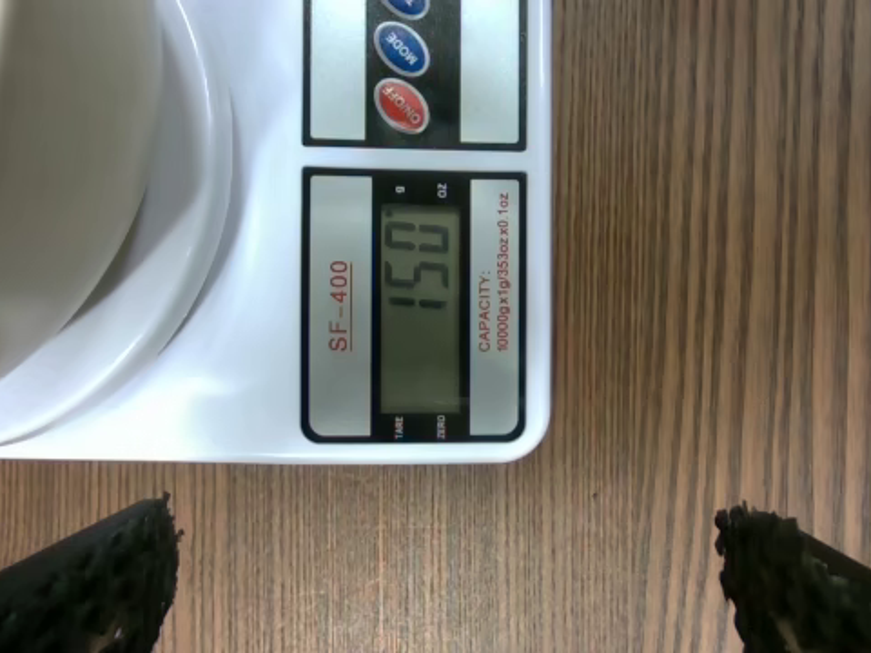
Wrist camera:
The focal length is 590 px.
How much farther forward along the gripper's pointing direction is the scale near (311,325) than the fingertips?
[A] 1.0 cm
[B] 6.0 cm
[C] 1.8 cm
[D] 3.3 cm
B

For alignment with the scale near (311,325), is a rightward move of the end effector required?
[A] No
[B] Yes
A

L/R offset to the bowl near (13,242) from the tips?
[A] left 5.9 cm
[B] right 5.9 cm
A

